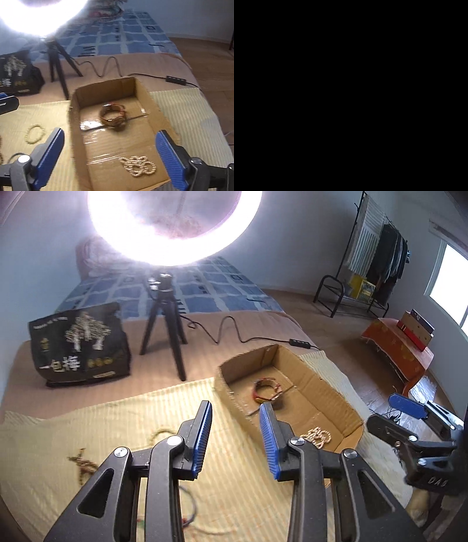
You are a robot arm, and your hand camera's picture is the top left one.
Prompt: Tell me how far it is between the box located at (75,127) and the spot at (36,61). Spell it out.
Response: Fifty-two centimetres

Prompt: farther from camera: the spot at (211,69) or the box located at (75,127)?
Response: The spot at (211,69)

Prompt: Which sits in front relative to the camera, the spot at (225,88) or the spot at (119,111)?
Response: The spot at (119,111)

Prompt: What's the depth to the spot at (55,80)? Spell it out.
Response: Forty-nine centimetres

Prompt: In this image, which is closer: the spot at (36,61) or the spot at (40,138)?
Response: The spot at (40,138)

